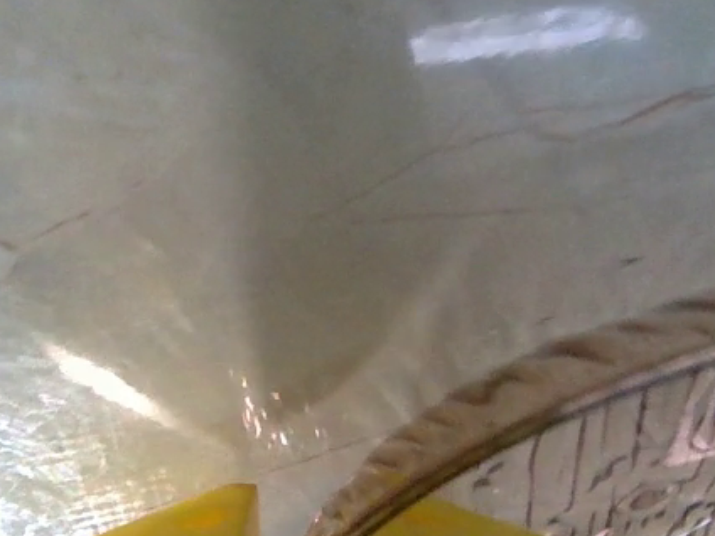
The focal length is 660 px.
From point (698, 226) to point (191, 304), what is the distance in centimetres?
5.0

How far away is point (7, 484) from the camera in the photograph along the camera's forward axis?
7.7 cm

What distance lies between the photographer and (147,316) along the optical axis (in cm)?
6.2

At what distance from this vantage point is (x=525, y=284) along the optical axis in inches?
2.70

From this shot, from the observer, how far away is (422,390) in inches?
3.04

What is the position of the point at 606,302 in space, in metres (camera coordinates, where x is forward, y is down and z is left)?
(0.073, 0.004, -0.026)

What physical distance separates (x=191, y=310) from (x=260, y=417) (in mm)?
19

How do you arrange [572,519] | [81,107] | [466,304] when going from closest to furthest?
[81,107], [466,304], [572,519]

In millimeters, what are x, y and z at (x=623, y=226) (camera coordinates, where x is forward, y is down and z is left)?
(66, -4, -25)

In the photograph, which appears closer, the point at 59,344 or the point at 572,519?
the point at 59,344

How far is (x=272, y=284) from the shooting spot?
60mm

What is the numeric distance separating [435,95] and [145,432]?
0.05m

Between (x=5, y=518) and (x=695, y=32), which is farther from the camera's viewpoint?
(x=5, y=518)

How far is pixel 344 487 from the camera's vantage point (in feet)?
0.29

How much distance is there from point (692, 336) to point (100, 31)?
6.9 centimetres

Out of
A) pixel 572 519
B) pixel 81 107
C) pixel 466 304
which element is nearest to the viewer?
pixel 81 107

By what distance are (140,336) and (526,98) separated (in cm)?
4.1

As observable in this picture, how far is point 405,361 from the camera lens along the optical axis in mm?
72

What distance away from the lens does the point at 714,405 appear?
87 millimetres

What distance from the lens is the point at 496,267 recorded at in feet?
0.22

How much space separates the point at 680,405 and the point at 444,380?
32mm

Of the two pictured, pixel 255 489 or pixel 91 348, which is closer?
pixel 91 348

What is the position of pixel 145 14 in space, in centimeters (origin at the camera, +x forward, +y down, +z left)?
(4.2, -1.6, 1.4)
